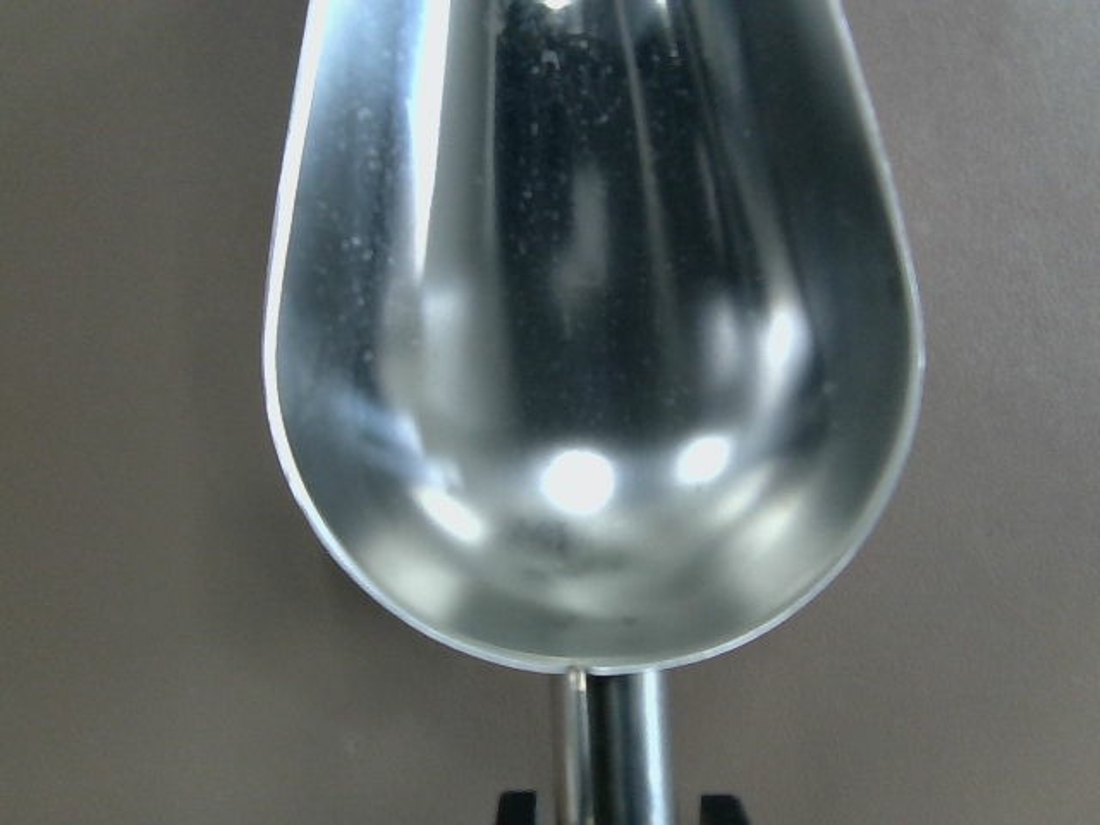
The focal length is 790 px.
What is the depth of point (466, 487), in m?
0.14
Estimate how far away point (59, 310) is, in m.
0.16
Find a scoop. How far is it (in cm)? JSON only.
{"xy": [593, 360], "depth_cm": 14.8}
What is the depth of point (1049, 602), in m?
0.17
